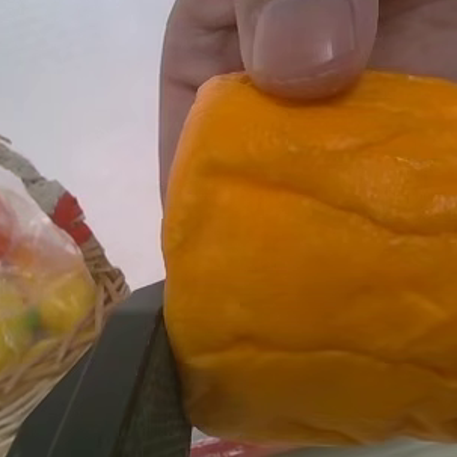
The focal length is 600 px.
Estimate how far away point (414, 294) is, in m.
0.072
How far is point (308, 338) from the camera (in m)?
0.074
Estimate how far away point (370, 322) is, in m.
0.073
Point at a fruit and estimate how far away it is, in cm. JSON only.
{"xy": [370, 243], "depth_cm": 7.2}
